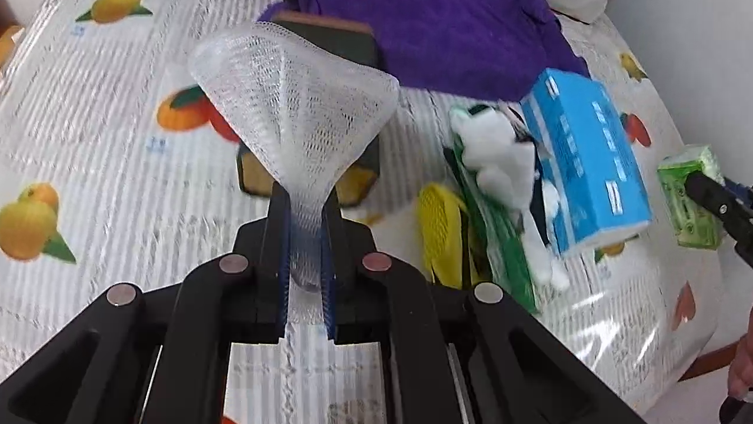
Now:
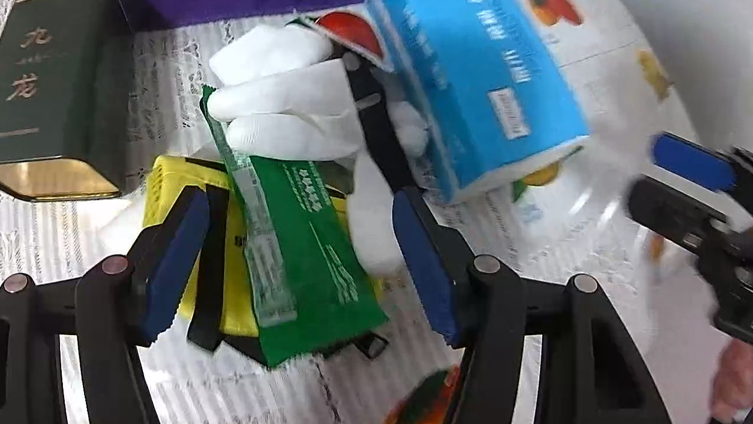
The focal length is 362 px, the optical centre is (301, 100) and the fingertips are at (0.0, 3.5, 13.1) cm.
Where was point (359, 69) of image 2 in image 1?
[535, 152]
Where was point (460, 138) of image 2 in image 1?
[585, 209]
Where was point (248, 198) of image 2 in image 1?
[492, 221]
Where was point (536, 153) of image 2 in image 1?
[625, 225]
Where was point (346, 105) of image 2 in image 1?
[530, 174]
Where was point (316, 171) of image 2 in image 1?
[509, 215]
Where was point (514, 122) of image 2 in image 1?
[616, 204]
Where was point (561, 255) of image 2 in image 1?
[617, 307]
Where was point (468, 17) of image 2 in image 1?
[598, 132]
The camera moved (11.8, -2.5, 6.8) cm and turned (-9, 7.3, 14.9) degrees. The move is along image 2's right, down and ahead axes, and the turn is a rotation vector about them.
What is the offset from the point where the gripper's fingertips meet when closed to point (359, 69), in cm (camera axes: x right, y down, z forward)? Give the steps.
In image 1: (535, 152)
Lens distortion: too large to triangulate
Estimated depth ≈ 18.9 cm
Right of the camera = (x − centre x) × depth / focal length = (359 − 301) × 18.9 / 362 = 3.0 cm
Down from the camera = (y − centre y) × depth / focal length = (69 − 100) × 18.9 / 362 = -1.6 cm
Offset = (right, down, depth) − fingertips = (3.0, -1.6, 18.9) − (0.0, 3.5, 13.1) = (3.0, -5.1, 5.8) cm
Between the fingers? no
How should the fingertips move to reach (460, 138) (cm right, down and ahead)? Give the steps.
In image 1: (585, 209)
Lens distortion: too large to triangulate
Estimated depth ≈ 16.3 cm
Right of the camera ≈ 7.7 cm
Down from the camera ≈ 1.8 cm
Offset = (right, down, depth) − fingertips = (7.7, 1.8, 16.3) − (0.0, 3.5, 13.1) = (7.7, -1.7, 3.2) cm
Between the fingers? no
